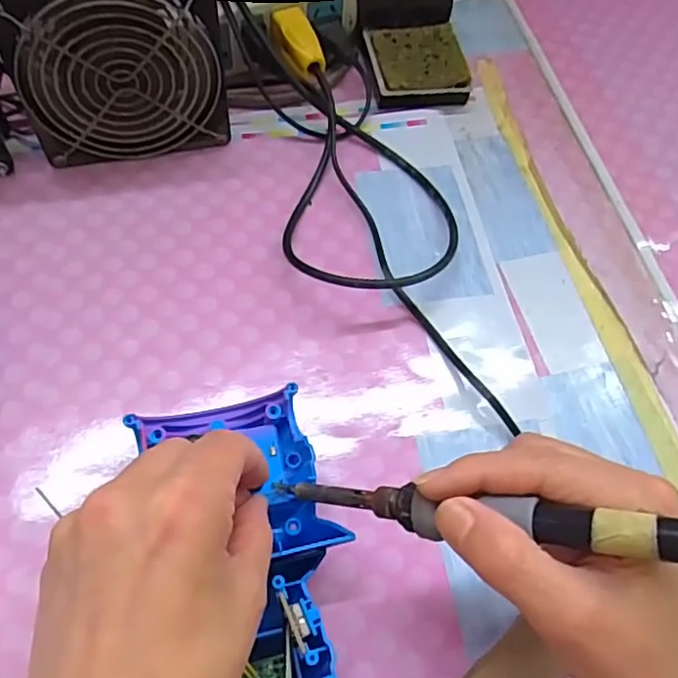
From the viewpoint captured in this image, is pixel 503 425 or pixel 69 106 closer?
pixel 503 425

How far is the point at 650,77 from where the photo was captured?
1.573 feet

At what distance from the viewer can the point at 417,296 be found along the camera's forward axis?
374 millimetres

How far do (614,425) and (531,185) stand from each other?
0.178m

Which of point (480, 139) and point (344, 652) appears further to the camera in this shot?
point (480, 139)

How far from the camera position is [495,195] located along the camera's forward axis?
0.424 meters

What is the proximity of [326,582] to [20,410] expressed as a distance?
18.2 cm

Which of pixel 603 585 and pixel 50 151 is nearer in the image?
pixel 603 585

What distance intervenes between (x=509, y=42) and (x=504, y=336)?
0.941 feet

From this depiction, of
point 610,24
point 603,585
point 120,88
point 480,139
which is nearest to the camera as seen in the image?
point 603,585

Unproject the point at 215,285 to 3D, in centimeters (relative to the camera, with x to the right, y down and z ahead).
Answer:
(-7.4, -3.2, 37.2)

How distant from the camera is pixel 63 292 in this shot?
1.186 ft

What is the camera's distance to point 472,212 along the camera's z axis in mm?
414

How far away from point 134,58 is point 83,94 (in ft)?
0.127

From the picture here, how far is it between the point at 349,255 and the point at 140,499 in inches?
9.26

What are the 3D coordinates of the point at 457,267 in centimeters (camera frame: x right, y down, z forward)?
(7.5, -4.5, 39.1)

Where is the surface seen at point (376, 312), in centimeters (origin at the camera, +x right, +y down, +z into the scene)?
(2.3, -1.6, 37.3)

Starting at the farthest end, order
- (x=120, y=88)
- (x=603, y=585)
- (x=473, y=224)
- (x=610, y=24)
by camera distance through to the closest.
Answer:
(x=610, y=24)
(x=473, y=224)
(x=120, y=88)
(x=603, y=585)

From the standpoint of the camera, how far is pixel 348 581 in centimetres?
29.7

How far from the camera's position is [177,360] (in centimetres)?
34.7

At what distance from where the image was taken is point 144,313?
360mm

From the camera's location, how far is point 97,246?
0.381 m

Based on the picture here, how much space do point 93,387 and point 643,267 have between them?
34.9cm
